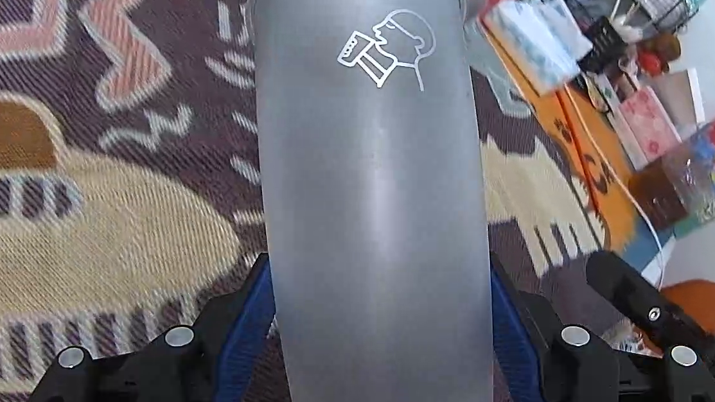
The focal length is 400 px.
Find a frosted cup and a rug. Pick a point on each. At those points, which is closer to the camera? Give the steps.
Frosted cup: at (373, 192), depth ≈ 9.0 cm
Rug: at (55, 147), depth ≈ 14.0 cm
Comparison: 9.0 < 14.0
Closer to the camera: frosted cup
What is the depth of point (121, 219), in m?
0.147
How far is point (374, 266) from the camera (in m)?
0.085
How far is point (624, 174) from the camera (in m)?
0.595
